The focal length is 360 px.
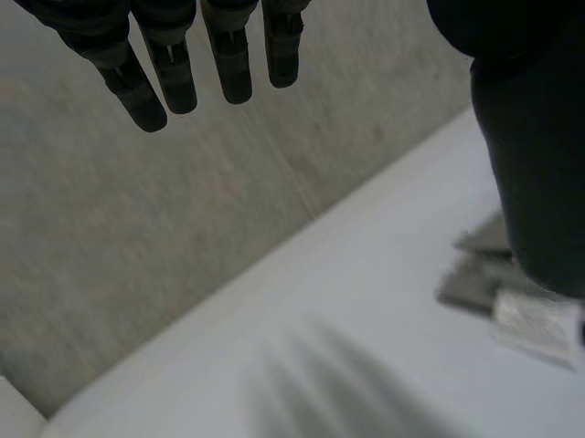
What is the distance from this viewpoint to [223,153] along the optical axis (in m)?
0.634

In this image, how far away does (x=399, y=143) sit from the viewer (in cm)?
75.1

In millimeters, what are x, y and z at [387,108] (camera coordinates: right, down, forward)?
(193, -235, 737)

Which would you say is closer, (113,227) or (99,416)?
(99,416)

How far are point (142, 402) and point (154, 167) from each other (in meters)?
0.357

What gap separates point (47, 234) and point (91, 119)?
19.3 cm

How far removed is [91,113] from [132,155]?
86 millimetres

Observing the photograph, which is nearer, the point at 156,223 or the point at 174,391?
the point at 174,391

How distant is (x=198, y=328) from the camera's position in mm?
547

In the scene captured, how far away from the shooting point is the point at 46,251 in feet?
1.817

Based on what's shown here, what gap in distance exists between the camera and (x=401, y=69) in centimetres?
74.5

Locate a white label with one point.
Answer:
(534, 319)

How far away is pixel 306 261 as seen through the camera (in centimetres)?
55.4

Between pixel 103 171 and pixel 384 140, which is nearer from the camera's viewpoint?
pixel 103 171

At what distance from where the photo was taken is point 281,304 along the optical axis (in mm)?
478

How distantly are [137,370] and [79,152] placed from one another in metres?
0.347

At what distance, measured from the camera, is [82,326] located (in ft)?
1.887

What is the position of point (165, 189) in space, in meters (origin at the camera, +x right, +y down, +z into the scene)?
(-0.216, -0.055, 0.606)
